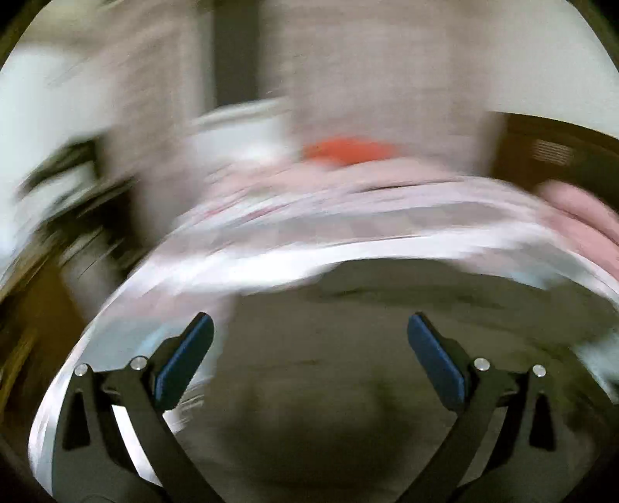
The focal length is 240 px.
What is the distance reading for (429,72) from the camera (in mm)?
1157

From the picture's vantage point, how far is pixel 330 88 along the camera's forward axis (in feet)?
4.037

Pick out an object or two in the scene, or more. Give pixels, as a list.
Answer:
- coat (348, 348)

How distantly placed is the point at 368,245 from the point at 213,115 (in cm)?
140.8

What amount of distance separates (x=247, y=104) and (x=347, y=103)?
660 mm

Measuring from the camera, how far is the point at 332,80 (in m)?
1.204

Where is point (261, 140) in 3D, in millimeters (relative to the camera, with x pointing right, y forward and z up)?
(-311, 1418, 686)

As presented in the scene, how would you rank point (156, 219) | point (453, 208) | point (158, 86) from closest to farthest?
point (453, 208)
point (158, 86)
point (156, 219)

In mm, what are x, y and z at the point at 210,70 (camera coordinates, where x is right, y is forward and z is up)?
(-684, 1207, 1211)

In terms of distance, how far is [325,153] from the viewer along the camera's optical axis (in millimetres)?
1327

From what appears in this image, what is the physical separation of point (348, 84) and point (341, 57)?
0.632ft

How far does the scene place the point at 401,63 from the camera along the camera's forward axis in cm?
113.6

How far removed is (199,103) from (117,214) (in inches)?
38.01

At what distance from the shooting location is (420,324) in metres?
0.094

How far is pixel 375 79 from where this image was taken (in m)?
1.200

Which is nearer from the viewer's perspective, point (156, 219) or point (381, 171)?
point (381, 171)

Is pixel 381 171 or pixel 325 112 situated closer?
pixel 381 171

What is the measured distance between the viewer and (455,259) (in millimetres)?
500
